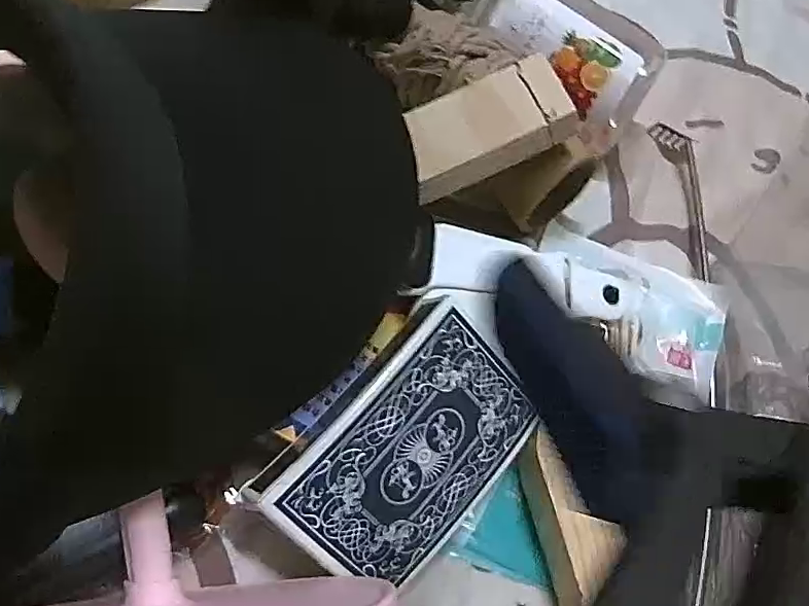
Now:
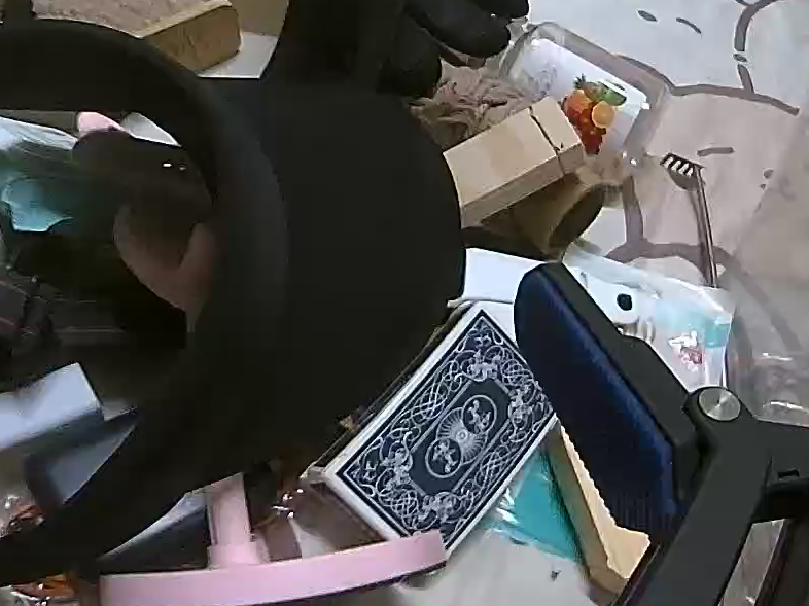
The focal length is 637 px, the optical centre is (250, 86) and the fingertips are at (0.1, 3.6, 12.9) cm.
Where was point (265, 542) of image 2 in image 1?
[192, 565]
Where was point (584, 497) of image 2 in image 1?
[556, 517]
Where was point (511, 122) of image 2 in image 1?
[493, 80]
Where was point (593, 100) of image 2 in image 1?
[583, 58]
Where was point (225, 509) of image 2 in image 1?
[143, 543]
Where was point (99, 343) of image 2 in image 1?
out of view
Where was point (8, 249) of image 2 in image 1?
out of view
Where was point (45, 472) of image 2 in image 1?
out of view
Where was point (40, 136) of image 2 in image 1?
out of view
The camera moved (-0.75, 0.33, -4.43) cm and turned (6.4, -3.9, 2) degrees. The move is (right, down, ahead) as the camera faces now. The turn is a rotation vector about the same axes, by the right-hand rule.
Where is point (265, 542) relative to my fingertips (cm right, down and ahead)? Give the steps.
Same point in image 1: (192, 565)
Lens distortion: too large to triangulate
Depth by eye ≈ 18.4 cm
Right of the camera ≈ 0.5 cm
Down from the camera ≈ 16.3 cm
From the fingertips = (right, down, depth) - fingertips = (0.5, 16.3, 18.4) - (0.1, 3.6, 12.9) = (0.4, 12.7, 5.5) cm
If I closed now, would that point be between the fingertips? no
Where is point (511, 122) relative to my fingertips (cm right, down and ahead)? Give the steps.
Same point in image 1: (493, 80)
Lens distortion: too large to triangulate
Depth by eye ≈ 27.3 cm
Right of the camera ≈ 11.9 cm
Down from the camera ≈ 1.7 cm
From the fingertips = (right, down, depth) - fingertips = (11.9, 1.7, 27.3) - (0.1, 3.6, 12.9) = (11.8, -1.9, 14.4) cm
If I closed now, would that point be between the fingertips? no
